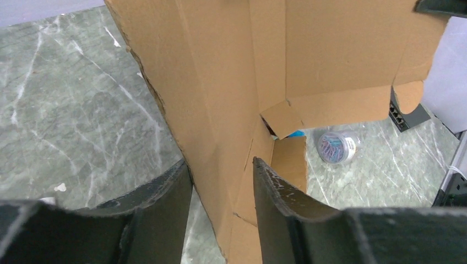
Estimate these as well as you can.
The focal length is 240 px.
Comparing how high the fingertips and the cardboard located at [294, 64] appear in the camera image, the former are lower.
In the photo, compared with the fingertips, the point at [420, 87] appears higher.
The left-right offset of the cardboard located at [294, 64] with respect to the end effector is 9.8 cm to the right.
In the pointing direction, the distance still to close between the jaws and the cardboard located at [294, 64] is 23.1 cm.
